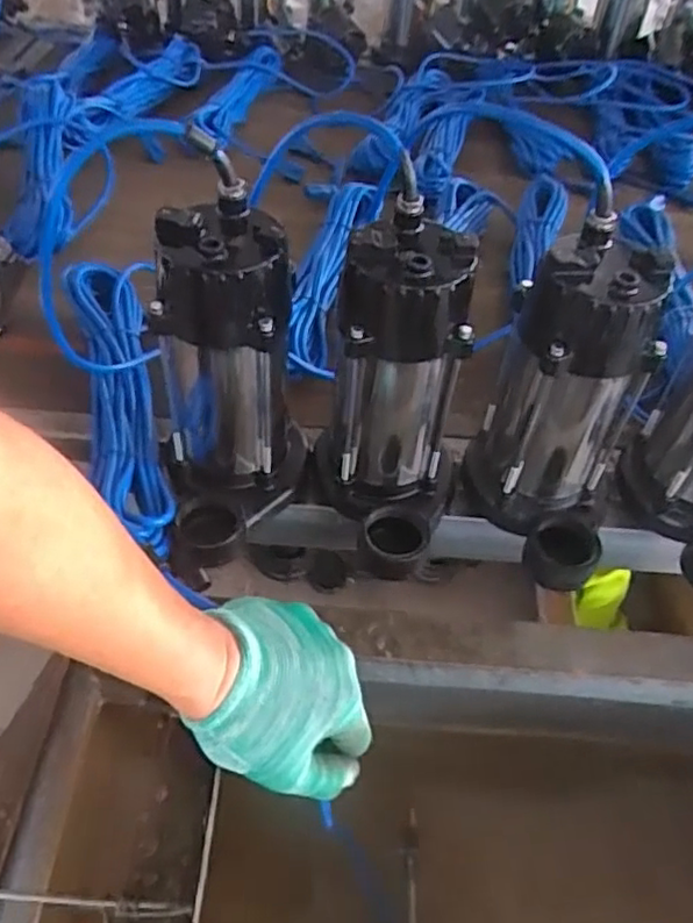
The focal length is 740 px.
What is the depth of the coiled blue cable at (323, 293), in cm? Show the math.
Edges: (355, 182), (300, 374)
Physical size ≈ 22.5 cm
Apparent size = √((355 - 300)² + (374 - 182)²) = 200 px
Distance from the camera = focal length × physical size / apparent size = 740 × 22.5 / 200 = 83.2 cm
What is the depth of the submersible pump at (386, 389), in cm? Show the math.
Edges: (420, 198), (366, 565)
Physical size ≈ 27.8 cm
Apparent size = √((420 - 366)² + (565 - 198)²) = 371 px
Distance from the camera = focal length × physical size / apparent size = 740 × 27.8 / 371 = 55.5 cm
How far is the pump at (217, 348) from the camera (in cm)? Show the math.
Edges: (191, 125), (223, 563)
Physical size ≈ 32.8 cm
Apparent size = √((223 - 191)² + (563 - 125)²) = 439 px
Distance from the camera = focal length × physical size / apparent size = 740 × 32.8 / 439 = 55.3 cm
